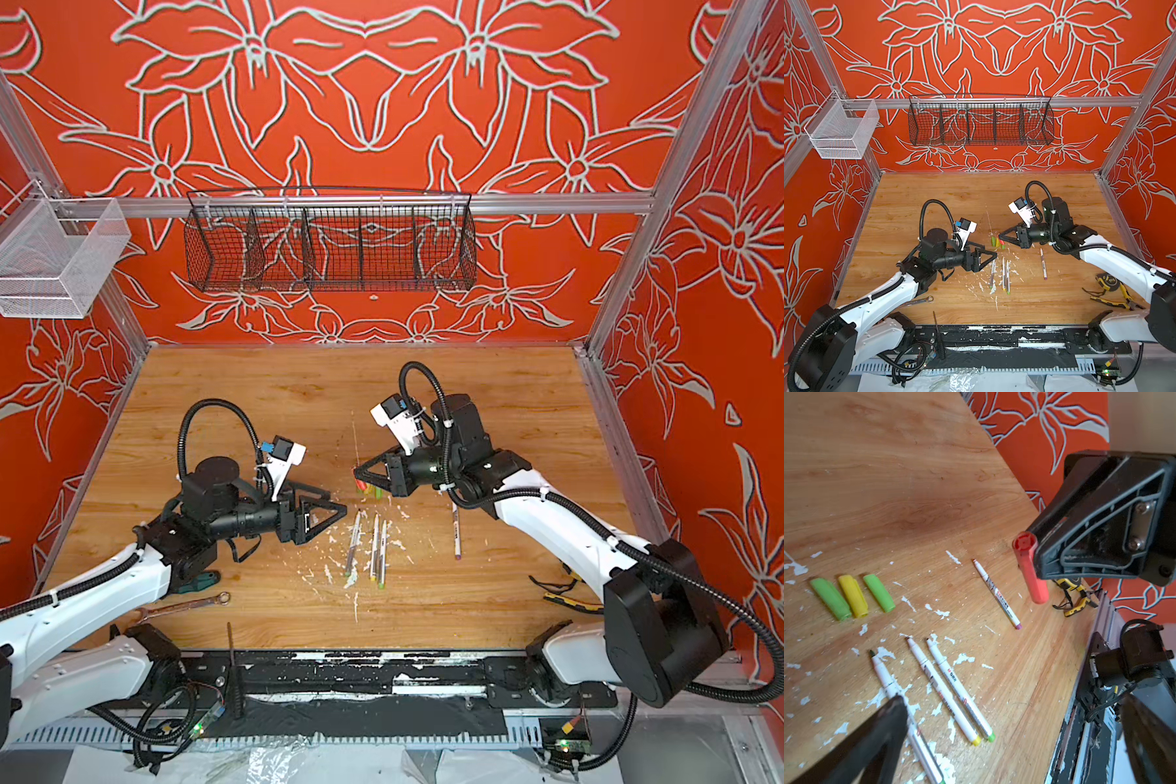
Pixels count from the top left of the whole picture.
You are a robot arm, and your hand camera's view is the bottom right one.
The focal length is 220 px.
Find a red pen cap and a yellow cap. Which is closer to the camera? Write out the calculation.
Red pen cap: at (1033, 575), depth ≈ 11.3 cm
Yellow cap: at (853, 595), depth ≈ 21.8 cm
Comparison: 11.3 < 21.8
Closer: red pen cap
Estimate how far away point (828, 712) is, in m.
0.178
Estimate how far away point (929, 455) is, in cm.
40.8
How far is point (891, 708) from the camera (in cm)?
8.0
